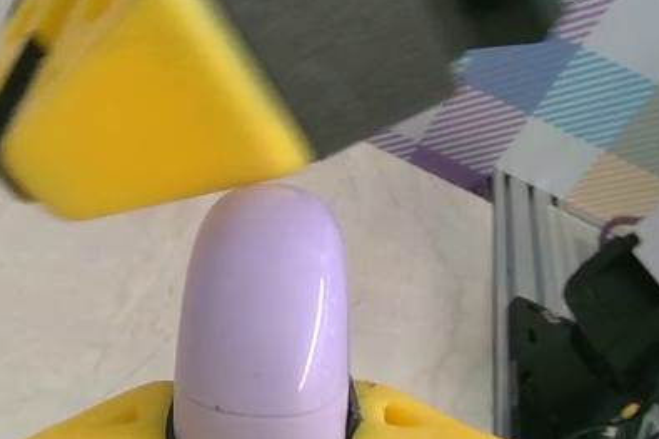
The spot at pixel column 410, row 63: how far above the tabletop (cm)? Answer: ~30.5 cm
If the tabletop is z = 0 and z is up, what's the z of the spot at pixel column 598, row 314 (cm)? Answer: ~10.8 cm
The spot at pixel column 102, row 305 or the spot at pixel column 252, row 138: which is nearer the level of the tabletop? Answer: The spot at pixel column 102, row 305
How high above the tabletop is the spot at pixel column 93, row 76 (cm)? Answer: ~29.6 cm
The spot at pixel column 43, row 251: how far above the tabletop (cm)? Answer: ~0.0 cm
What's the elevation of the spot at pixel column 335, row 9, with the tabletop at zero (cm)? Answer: ~31.0 cm
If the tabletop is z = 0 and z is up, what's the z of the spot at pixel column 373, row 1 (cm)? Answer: ~31.2 cm
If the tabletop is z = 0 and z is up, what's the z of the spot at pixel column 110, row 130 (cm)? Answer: ~28.9 cm
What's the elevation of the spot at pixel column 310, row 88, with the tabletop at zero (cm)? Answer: ~30.2 cm
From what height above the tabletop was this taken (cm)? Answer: ~34.2 cm
